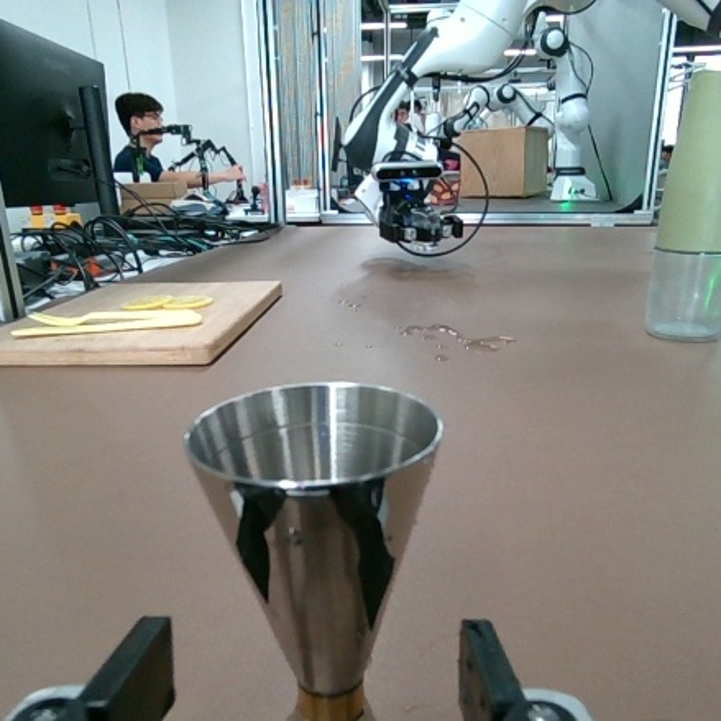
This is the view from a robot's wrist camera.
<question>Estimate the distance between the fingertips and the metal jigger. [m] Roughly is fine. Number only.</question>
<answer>0.08</answer>
